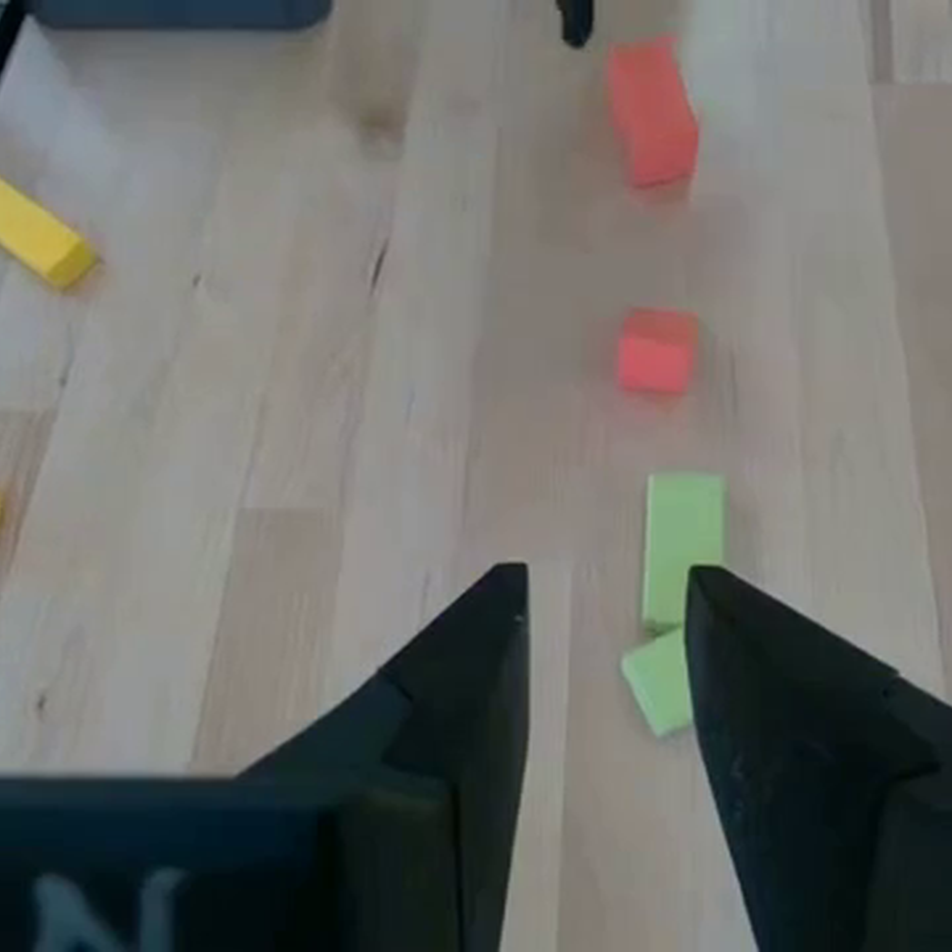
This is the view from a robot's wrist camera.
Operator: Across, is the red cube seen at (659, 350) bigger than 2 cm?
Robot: yes
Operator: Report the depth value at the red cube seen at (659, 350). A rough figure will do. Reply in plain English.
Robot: The estimated depth of the red cube seen at (659, 350) from the camera is 36 cm.
